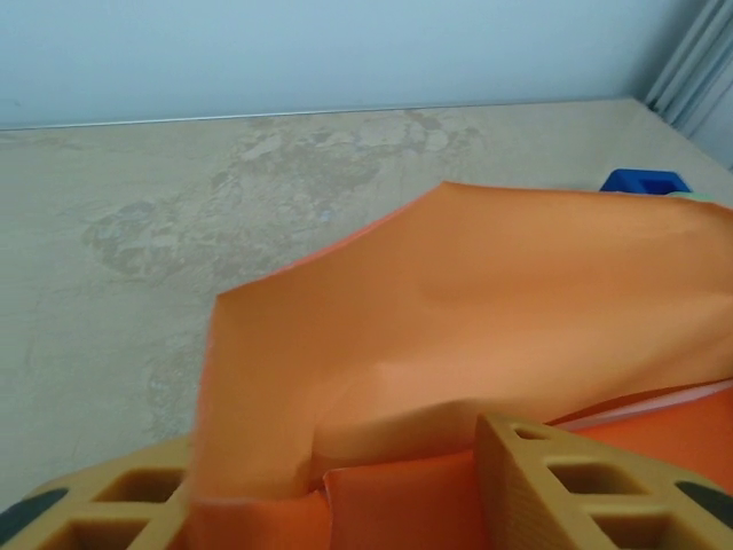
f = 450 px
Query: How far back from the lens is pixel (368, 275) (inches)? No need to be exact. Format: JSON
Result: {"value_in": 3}
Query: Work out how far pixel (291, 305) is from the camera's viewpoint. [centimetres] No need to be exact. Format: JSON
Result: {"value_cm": 8}
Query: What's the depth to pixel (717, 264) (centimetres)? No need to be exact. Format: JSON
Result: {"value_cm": 11}
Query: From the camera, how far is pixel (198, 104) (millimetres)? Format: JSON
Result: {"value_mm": 493}
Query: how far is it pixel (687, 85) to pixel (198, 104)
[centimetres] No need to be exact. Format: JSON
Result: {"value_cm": 64}
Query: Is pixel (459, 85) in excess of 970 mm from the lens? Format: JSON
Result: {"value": false}
